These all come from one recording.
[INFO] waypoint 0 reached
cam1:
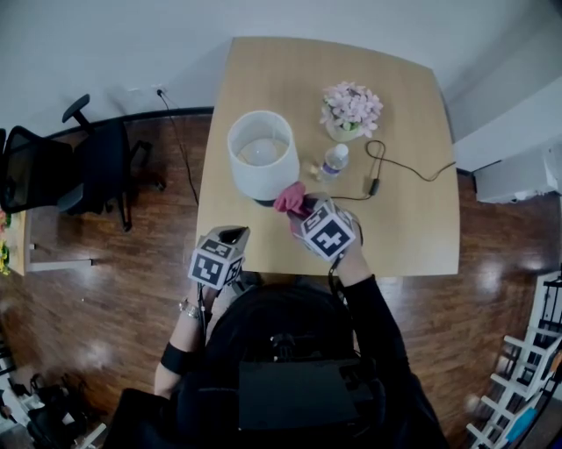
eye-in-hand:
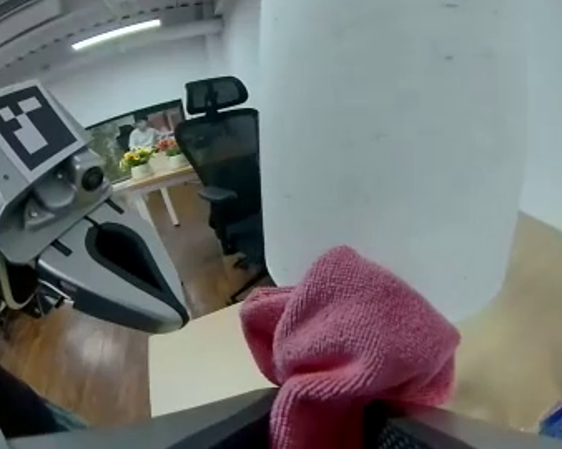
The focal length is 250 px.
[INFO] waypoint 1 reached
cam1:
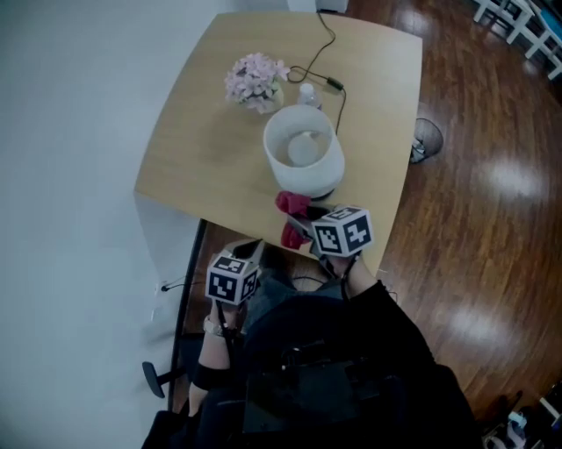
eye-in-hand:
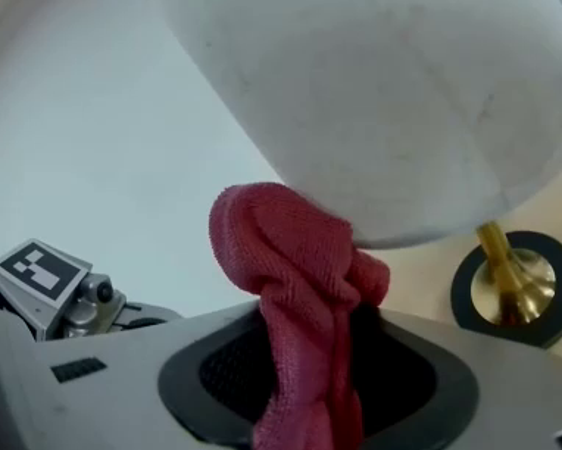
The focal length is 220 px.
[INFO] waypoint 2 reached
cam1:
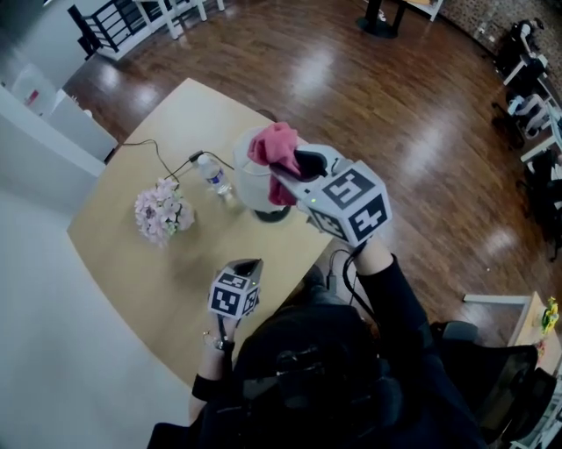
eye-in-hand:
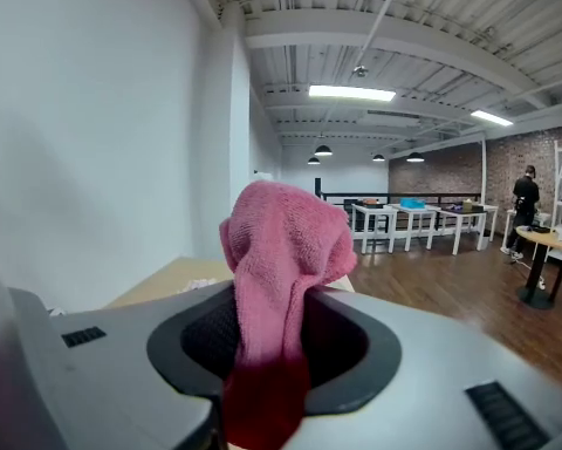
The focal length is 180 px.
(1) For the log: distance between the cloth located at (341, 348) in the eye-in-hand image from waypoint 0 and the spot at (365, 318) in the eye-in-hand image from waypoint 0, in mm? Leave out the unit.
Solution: 14
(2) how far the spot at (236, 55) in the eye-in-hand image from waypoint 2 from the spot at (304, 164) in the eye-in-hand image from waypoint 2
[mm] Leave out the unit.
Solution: 3497
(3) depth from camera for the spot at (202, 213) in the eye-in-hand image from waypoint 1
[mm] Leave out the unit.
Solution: 774
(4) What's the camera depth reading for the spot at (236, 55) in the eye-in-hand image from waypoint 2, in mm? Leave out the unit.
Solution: 1025
